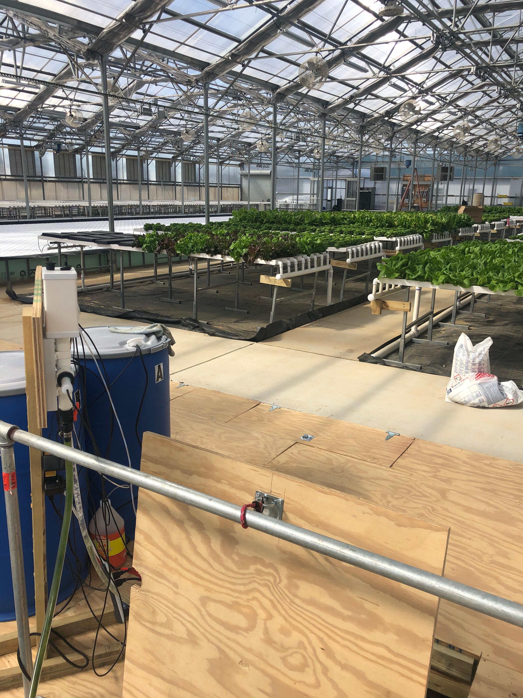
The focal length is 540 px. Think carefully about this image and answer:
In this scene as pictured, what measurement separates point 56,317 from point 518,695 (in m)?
2.12

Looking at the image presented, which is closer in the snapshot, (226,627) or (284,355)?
(226,627)

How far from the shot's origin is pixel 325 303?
372 inches

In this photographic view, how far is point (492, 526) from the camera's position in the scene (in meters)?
2.87

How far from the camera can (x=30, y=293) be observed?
32.3 ft

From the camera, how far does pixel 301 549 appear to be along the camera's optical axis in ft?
5.29

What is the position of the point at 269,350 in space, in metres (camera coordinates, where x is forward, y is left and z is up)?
(6.43, -0.09, -0.02)

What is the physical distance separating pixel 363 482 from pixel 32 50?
14229 millimetres

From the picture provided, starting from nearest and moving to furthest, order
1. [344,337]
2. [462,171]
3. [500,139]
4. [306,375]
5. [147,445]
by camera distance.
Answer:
[147,445], [306,375], [344,337], [500,139], [462,171]

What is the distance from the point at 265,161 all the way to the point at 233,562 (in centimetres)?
3641

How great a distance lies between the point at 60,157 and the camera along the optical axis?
26094mm

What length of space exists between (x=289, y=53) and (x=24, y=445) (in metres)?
12.3

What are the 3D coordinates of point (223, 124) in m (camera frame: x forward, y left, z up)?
(23.39, 1.64, 9.71)

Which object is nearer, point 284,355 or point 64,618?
point 64,618

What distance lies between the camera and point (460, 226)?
13812 millimetres

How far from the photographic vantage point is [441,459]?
3697 mm

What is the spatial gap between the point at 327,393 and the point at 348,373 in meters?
0.68

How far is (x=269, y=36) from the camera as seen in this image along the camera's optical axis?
12195mm

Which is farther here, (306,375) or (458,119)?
(458,119)

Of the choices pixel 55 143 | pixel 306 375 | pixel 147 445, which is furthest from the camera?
pixel 55 143

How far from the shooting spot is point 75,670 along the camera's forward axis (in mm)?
2104

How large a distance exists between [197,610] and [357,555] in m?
0.89

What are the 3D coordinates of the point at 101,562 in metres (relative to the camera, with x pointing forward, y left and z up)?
(2.40, 0.71, -0.95)
